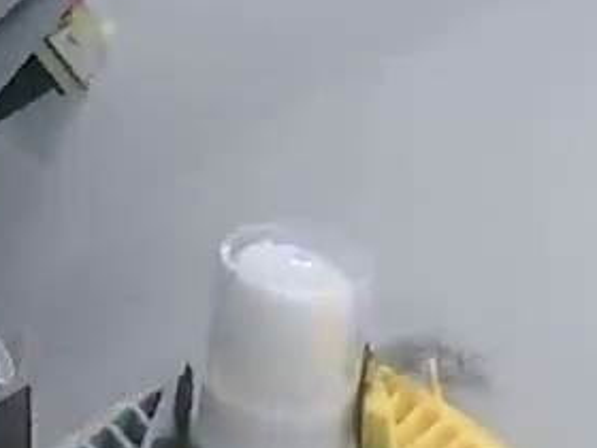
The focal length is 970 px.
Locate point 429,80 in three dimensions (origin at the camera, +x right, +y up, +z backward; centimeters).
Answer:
(19.0, 20.9, -140.5)

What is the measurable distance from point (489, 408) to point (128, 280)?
0.720 meters

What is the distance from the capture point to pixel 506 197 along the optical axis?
3.888 ft

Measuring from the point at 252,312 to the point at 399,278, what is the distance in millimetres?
1107

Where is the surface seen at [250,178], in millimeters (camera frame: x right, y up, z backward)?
(-76, 72, -1531)

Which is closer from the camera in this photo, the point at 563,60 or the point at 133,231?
the point at 563,60

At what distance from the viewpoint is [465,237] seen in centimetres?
118.7

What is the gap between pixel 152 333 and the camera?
1448 mm

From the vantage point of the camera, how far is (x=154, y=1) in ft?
6.627

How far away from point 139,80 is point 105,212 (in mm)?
313

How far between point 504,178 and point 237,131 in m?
0.553

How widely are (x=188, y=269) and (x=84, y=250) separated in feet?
0.904

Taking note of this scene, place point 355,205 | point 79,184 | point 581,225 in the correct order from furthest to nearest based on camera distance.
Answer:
point 79,184
point 355,205
point 581,225

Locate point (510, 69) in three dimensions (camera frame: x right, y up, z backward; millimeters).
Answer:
(289, 210, -1315)

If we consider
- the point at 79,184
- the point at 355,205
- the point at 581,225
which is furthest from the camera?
the point at 79,184

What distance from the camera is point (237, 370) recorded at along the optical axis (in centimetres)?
11.6

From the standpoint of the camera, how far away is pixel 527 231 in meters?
1.133

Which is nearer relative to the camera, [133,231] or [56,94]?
[133,231]

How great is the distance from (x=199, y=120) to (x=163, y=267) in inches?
11.97

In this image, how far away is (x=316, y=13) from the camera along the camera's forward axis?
5.467 ft

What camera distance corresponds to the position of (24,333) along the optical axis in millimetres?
1633

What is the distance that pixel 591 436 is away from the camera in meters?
0.944

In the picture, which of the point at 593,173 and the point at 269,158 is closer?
the point at 593,173
